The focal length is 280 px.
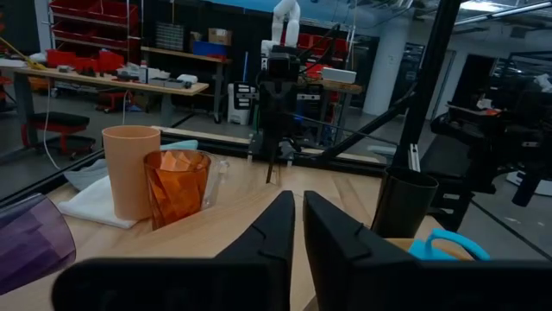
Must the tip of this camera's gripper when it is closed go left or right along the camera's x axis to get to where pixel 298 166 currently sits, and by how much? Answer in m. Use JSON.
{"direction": "right", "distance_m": 0.047}

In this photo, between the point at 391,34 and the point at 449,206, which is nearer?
the point at 449,206

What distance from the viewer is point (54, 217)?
300 mm

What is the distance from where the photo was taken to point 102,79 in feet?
6.77

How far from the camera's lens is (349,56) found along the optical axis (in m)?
4.77

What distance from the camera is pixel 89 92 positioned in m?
3.95

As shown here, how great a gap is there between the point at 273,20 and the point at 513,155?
2.16 m

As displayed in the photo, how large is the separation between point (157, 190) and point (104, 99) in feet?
13.61

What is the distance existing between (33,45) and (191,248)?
5.46 m

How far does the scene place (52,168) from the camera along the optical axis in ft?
7.58

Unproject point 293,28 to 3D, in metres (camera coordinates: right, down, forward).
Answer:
(0.135, -1.105, 2.372)

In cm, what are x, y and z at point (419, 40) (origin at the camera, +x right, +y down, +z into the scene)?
(266.1, -220.7, 519.7)

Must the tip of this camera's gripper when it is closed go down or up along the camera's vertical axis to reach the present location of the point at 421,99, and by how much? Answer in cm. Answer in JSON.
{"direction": "up", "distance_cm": 16.6}

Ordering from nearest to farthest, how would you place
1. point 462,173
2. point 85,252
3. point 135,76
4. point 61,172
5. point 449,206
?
point 85,252, point 61,172, point 449,206, point 462,173, point 135,76

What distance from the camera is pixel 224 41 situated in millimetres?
4721

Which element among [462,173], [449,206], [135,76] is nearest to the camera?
[449,206]

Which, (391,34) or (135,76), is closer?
(135,76)

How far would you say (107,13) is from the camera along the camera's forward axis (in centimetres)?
423.3

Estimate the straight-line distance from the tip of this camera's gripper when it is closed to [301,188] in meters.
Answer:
0.53

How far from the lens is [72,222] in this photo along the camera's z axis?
1.318ft

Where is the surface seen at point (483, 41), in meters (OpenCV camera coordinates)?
(3.495, -1.984, 4.692)

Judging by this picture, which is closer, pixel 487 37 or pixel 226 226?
pixel 226 226

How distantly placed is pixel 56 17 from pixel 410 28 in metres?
5.92

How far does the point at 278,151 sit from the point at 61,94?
4.45 metres

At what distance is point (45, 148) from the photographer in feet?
8.19

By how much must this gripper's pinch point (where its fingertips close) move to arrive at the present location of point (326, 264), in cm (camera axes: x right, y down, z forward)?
(0.4, 1.1, -3.1)

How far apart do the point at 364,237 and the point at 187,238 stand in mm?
309
